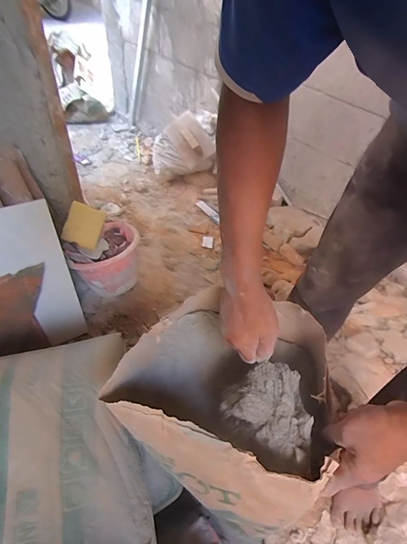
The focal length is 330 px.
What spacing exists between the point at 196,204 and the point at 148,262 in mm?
451

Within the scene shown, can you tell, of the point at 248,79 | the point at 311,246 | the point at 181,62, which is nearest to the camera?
the point at 248,79

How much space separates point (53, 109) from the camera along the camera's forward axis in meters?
0.89

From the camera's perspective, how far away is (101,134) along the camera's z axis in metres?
1.87

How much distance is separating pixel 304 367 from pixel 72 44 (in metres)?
2.06

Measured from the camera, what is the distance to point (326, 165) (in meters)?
1.36

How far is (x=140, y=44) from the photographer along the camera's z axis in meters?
1.54

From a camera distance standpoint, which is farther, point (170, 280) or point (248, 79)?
point (170, 280)

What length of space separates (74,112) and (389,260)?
1886 mm

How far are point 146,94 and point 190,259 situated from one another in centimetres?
105.0

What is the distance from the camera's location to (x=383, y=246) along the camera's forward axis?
0.53m

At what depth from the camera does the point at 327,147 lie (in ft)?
4.21

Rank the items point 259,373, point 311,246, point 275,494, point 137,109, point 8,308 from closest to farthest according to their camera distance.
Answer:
1. point 275,494
2. point 259,373
3. point 8,308
4. point 311,246
5. point 137,109

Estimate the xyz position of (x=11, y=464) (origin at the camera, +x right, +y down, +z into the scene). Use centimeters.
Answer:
(-26.0, 26.0, 44.5)

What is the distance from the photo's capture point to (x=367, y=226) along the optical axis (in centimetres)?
52.7

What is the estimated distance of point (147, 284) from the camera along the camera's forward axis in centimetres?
109.7

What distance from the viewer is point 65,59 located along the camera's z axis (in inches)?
68.91

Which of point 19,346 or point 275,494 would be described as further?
point 19,346

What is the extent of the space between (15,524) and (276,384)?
36.9 centimetres

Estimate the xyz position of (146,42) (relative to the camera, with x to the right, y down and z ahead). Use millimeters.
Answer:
(-263, -1060, 1524)

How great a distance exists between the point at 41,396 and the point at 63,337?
436 mm

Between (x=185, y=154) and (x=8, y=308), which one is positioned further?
(x=185, y=154)

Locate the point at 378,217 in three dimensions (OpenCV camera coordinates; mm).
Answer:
(275, -85, 517)
